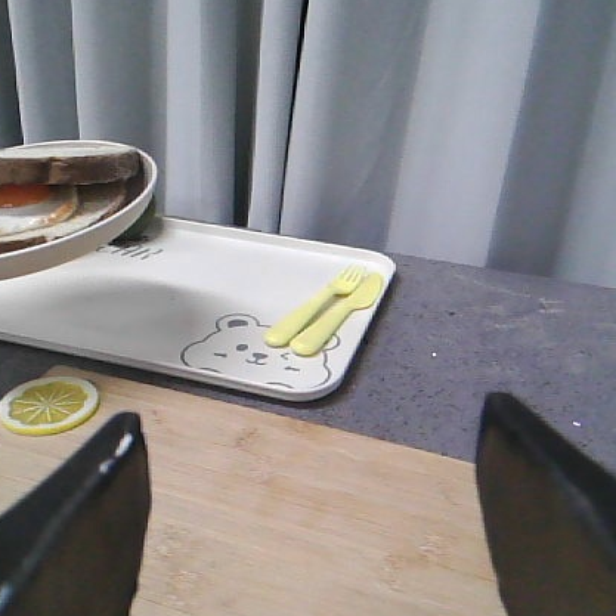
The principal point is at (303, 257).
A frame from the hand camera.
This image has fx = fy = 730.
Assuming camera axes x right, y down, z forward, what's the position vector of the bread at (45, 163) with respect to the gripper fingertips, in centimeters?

(-16.0, -8.9, 32.7)

